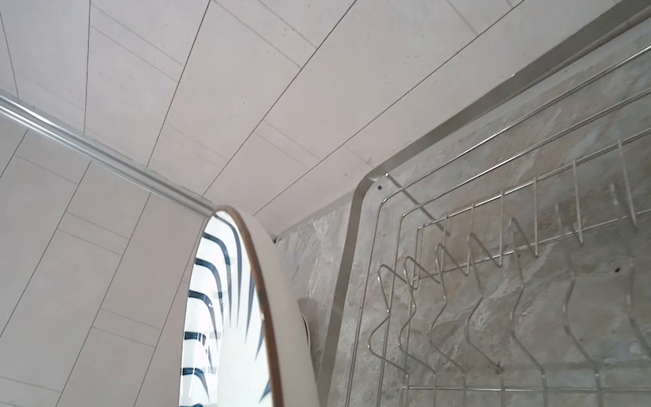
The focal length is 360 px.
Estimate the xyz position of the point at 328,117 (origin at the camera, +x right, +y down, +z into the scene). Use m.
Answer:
(-0.001, -0.115, 0.574)

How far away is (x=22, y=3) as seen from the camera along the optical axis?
1.716ft

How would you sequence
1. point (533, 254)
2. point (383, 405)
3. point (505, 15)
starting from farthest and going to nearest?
point (505, 15) → point (383, 405) → point (533, 254)

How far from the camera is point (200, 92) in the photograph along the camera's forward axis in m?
0.589

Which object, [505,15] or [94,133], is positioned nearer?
[505,15]

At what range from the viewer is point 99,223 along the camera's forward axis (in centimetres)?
73.8

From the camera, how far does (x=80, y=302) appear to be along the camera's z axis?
67.3 cm

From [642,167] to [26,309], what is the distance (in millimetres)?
891

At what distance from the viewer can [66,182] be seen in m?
0.729

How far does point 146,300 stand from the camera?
0.740m

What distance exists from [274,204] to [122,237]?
33.6 cm

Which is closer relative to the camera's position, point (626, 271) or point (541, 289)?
point (626, 271)

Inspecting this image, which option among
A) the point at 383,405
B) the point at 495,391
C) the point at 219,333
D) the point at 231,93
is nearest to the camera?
the point at 219,333

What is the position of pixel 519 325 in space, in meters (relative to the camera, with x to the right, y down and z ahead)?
(0.163, 0.099, 0.307)

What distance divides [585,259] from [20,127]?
3.074 ft

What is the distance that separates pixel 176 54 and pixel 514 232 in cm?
49.0

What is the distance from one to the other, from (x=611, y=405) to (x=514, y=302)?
0.326 feet

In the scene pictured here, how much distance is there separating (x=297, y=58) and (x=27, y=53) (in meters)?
0.463

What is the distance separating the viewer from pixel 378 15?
44.1 centimetres

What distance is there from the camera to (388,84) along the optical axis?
19.97 inches

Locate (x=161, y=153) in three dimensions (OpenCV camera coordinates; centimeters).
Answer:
(-34.3, -9.1, 74.7)

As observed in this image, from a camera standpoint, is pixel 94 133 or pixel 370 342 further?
pixel 94 133

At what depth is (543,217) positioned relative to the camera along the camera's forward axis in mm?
342
